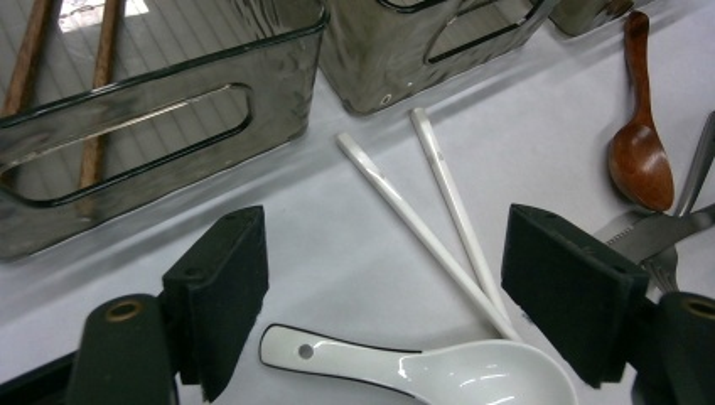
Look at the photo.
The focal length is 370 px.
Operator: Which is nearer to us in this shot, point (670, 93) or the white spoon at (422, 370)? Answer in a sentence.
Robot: That would be the white spoon at (422, 370).
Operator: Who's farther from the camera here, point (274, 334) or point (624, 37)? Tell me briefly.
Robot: Point (624, 37), I'd say.
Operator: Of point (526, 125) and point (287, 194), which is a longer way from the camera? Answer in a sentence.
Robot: Point (526, 125) is further.
